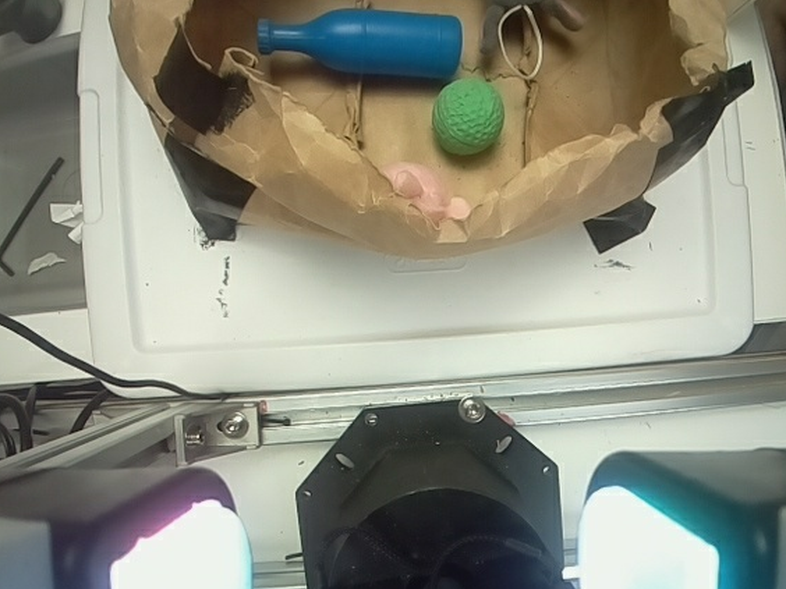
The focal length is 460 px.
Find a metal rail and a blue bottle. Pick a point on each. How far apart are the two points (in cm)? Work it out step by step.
Metal rail: at (531, 398), depth ≈ 27.9 cm
Blue bottle: at (371, 42), depth ≈ 25.9 cm
Offset in the image plane ≈ 23.0 cm
Depth offset = 27.9 - 25.9 = 2.0 cm
Distance = sqrt(offset in the image plane^2 + depth offset^2) = sqrt(23.0^2 + 2.0^2) = 23.1 cm
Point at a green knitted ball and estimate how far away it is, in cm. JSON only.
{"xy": [468, 116], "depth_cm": 26.2}
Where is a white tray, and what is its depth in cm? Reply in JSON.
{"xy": [393, 302], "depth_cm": 28.4}
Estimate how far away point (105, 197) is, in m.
0.291
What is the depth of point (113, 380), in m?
0.285
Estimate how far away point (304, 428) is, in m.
0.282
